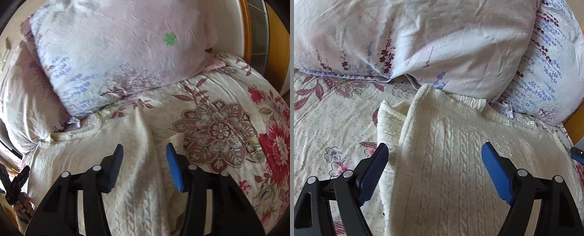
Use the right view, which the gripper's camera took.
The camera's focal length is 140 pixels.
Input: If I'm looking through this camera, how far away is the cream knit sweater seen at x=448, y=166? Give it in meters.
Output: 0.13 meters
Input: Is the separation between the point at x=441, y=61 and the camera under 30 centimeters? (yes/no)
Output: yes
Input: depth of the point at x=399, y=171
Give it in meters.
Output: 0.11 meters
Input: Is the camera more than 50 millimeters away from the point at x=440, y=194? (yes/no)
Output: yes
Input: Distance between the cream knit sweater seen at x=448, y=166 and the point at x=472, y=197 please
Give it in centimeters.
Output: 4 centimeters
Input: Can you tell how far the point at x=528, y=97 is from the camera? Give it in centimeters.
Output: 29 centimeters
